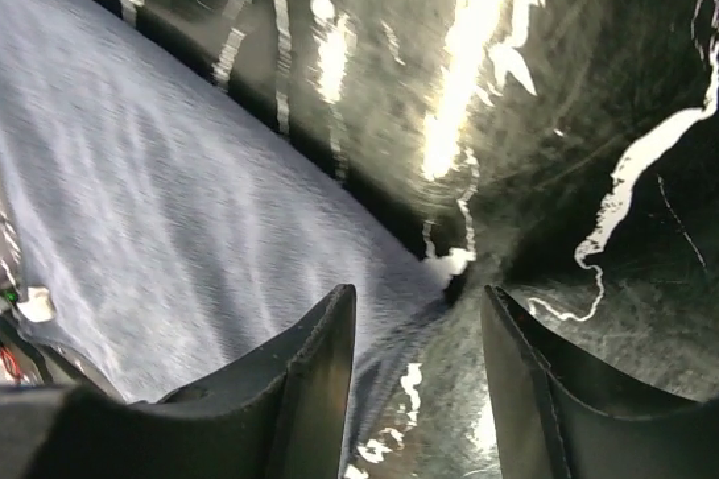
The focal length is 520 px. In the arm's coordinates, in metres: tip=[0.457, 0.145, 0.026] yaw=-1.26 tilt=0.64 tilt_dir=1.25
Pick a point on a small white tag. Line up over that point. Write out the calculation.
Small white tag: at (38, 309)
Going straight down, the gripper lands at: (445, 265)
Gap right in the picture ≈ -0.347 m
Gap up in the picture ≈ -0.153 m
Picture right, in the arm's axes = (cos(yaw), sin(yaw)) = (cos(-1.26), sin(-1.26)) = (0.306, -0.952)
Picture up, in the arm's axes = (-sin(yaw), cos(yaw)) = (0.952, 0.306)
Move = gap right · picture right + gap up · picture up = -0.347 · (0.306, -0.952) + (-0.153) · (0.952, 0.306) = (-0.252, 0.284) m
Target = tip + move = (0.457, 0.145) + (-0.252, 0.284) = (0.205, 0.429) m
Distance to move = √((-0.252)² + 0.284²) = 0.380 m
Lined up to begin with (within 0.02 m)? 0.380 ≥ 0.02, so no
